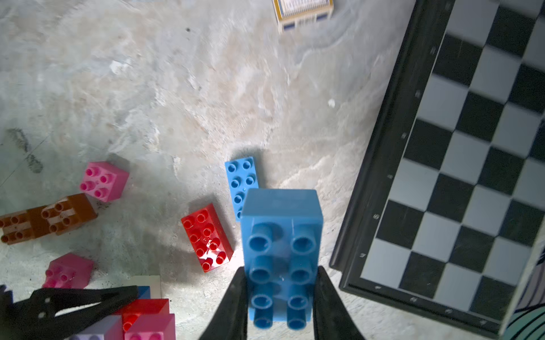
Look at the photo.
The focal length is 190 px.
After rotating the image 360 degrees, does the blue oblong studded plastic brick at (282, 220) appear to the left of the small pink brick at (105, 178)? no
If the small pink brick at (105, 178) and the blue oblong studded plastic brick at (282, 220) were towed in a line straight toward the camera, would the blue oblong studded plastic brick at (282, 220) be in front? yes
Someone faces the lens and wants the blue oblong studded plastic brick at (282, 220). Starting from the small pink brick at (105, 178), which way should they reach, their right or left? left
